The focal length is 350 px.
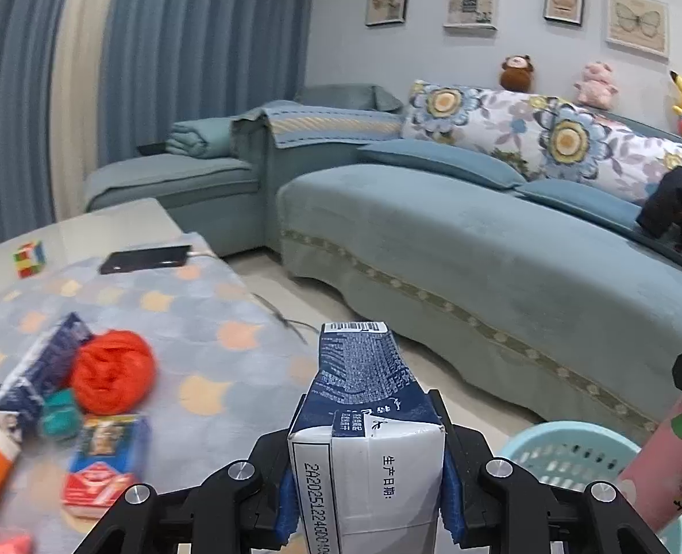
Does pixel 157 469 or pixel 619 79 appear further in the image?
pixel 619 79

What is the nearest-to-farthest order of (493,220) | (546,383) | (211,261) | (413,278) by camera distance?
(211,261), (546,383), (493,220), (413,278)

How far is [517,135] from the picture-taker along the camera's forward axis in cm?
112.9

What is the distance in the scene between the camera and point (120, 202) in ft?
3.422

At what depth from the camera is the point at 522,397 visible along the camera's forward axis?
0.727m

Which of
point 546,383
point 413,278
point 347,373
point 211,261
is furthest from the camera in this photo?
point 413,278

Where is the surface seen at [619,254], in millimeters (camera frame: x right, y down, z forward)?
(630, -71, 627)

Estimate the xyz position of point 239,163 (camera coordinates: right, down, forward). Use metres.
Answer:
(-0.420, -0.473, 1.373)

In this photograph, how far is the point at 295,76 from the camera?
237.1cm

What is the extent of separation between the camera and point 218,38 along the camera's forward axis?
73.98 inches

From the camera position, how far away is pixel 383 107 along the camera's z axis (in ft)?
6.113

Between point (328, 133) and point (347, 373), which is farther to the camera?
point (328, 133)

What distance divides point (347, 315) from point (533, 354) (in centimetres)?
62.3

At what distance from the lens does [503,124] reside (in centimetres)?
115.6

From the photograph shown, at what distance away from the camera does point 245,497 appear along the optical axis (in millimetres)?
67

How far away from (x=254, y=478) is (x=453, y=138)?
4.738ft

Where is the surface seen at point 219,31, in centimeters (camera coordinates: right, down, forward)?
(-84.3, -166.5, 186.2)

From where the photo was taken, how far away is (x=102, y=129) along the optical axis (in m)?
1.664

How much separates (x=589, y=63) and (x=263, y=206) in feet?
5.101

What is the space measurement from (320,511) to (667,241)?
3.423 feet

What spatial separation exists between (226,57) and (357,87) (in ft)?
3.112

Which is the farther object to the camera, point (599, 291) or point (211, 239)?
point (211, 239)

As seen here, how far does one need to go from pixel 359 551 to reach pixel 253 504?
0.116 ft
